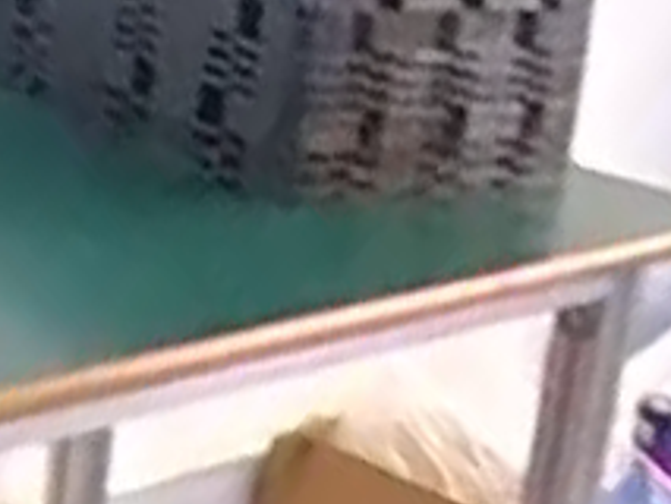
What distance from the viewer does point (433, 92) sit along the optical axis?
127.2cm

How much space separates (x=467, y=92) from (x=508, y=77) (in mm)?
32

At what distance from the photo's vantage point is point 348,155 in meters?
1.265

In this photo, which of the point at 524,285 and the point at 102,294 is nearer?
the point at 524,285

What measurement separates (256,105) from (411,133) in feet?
0.329

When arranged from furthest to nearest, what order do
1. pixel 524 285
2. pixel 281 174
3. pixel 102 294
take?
1. pixel 102 294
2. pixel 281 174
3. pixel 524 285

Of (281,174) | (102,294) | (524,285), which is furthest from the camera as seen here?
(102,294)

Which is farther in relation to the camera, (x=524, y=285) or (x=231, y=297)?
(x=231, y=297)

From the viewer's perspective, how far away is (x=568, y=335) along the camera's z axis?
1.362 metres

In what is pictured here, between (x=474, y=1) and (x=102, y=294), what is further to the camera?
(x=102, y=294)

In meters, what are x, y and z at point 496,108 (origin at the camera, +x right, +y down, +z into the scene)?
(0.102, -0.091, 1.298)

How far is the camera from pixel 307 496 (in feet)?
6.501

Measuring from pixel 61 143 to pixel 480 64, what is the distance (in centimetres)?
30.2

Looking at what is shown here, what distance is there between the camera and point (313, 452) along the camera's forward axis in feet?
6.475

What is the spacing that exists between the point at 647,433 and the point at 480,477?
220mm

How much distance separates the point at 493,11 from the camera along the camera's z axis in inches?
50.12

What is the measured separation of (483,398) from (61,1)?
26.23 inches

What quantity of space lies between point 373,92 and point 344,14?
5.8cm

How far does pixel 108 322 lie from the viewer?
4.794 feet

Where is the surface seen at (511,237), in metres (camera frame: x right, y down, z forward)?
(0.115, -0.009, 1.340)

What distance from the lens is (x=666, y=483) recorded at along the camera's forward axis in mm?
1731

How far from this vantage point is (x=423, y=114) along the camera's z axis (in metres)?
1.271

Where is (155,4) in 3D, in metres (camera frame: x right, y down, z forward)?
(-0.113, -0.156, 1.274)
